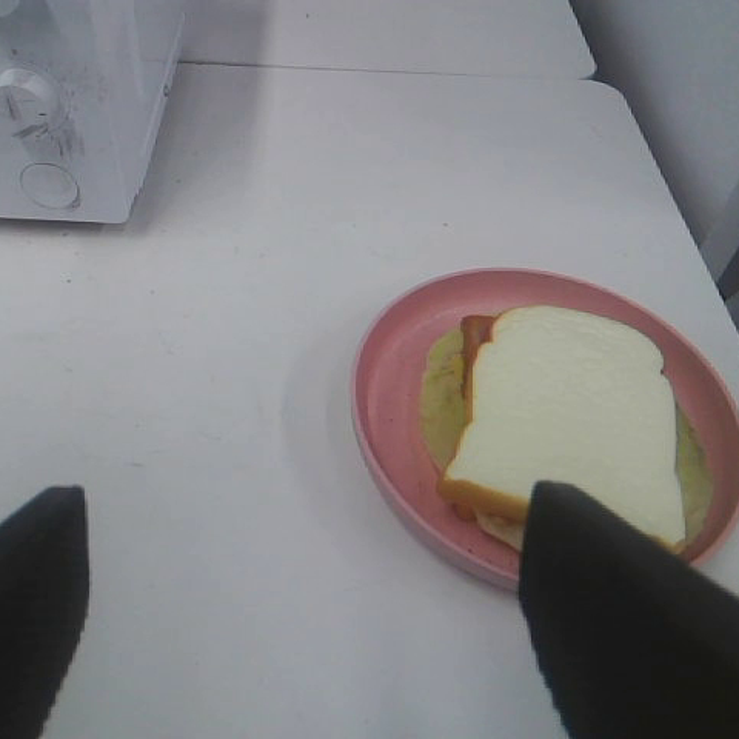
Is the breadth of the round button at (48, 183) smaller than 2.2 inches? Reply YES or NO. YES
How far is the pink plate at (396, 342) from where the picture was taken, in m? 0.457 meters
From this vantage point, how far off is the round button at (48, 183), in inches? 19.6 inches
